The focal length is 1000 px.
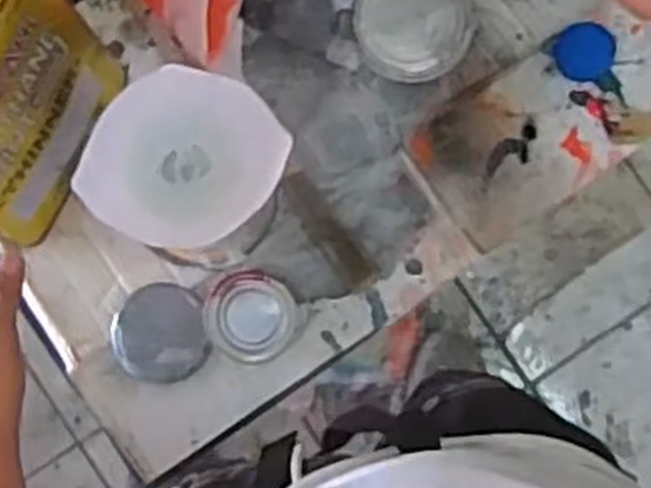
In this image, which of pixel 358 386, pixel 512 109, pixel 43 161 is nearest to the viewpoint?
pixel 43 161

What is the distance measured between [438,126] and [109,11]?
0.280 m

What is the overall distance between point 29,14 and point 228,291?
0.769ft

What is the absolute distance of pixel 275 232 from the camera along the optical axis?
0.793 metres

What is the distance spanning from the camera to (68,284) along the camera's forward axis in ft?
2.557

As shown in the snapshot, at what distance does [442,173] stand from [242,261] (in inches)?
6.80

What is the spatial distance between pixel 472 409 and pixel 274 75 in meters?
0.308

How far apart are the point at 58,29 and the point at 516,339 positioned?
99.5 centimetres

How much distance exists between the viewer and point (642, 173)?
152.1cm

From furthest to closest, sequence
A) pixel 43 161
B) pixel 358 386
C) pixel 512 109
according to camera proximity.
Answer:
pixel 358 386 > pixel 512 109 > pixel 43 161

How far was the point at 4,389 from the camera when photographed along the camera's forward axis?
58.0cm

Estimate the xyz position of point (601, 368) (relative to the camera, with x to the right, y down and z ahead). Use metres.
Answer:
(0.402, 0.184, 1.485)

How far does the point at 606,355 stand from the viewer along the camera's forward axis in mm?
1488

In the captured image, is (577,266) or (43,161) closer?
(43,161)

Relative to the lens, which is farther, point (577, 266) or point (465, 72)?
point (577, 266)

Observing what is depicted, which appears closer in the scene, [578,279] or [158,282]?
[158,282]

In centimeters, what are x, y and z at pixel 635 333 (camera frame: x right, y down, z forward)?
(45.1, 13.4, 149.5)

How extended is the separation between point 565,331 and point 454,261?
2.452 ft

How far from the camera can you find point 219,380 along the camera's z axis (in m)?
0.771

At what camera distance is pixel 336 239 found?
77.6cm

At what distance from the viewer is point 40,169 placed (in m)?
0.711

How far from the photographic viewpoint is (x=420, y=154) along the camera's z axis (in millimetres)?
803

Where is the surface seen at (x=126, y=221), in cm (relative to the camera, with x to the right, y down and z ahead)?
(-12.9, -1.4, 63.9)
